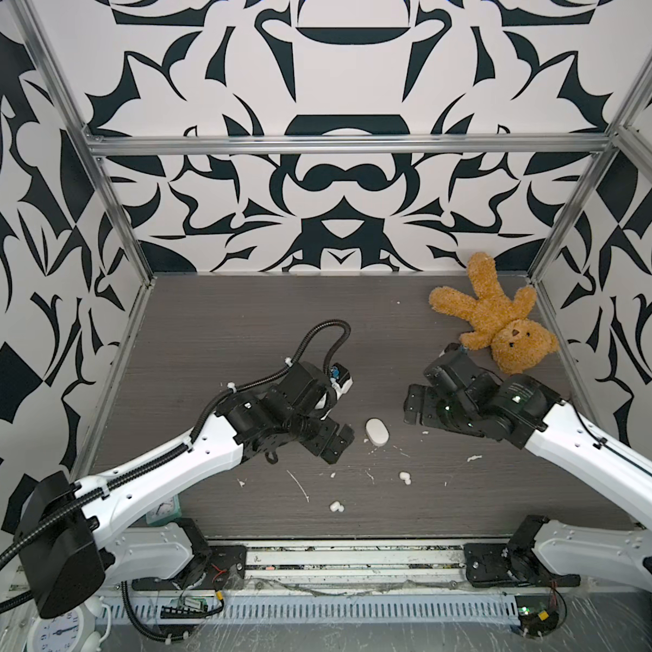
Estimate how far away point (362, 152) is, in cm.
98.9
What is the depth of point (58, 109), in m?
0.869
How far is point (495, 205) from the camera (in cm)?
111.7
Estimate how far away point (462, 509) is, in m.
0.828
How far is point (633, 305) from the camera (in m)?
0.890
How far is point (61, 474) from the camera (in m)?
0.433
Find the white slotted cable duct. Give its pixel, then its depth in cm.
(448, 608), 72.3 cm
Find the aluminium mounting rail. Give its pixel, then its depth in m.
(307, 564), 0.765 m
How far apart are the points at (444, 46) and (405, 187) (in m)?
0.326
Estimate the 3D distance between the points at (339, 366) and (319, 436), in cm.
12.0
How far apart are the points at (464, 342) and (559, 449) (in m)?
0.592
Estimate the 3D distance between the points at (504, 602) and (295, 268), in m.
0.944
